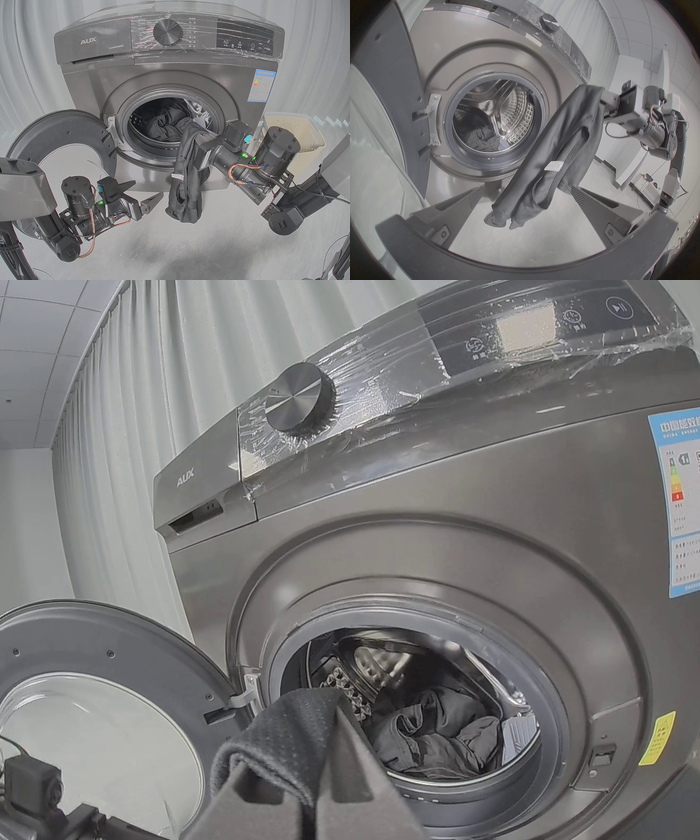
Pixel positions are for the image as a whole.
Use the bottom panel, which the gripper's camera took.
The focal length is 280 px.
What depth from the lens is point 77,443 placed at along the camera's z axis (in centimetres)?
173.8

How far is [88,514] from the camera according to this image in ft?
5.726

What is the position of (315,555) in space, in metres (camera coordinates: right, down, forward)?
(-0.030, -0.004, 0.244)

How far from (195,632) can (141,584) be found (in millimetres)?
1430

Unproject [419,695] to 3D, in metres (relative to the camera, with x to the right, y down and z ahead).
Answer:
(0.138, 0.255, 0.498)

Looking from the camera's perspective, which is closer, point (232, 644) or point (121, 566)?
point (232, 644)

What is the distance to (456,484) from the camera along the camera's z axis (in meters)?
0.172

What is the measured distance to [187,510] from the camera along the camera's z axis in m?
0.286

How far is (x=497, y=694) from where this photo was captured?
1.551ft

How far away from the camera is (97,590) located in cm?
188.7

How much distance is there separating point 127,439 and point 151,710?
168.3cm

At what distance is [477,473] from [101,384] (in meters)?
2.604

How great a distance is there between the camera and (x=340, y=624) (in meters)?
0.242

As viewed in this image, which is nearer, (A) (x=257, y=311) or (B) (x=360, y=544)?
(B) (x=360, y=544)

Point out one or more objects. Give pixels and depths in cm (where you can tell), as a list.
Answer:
- garment (275, 739)
- drum (429, 723): 44.5 cm

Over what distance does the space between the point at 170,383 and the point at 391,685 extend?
4.611 feet

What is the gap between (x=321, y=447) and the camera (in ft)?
0.655

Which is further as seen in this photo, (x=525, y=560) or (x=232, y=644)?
(x=232, y=644)
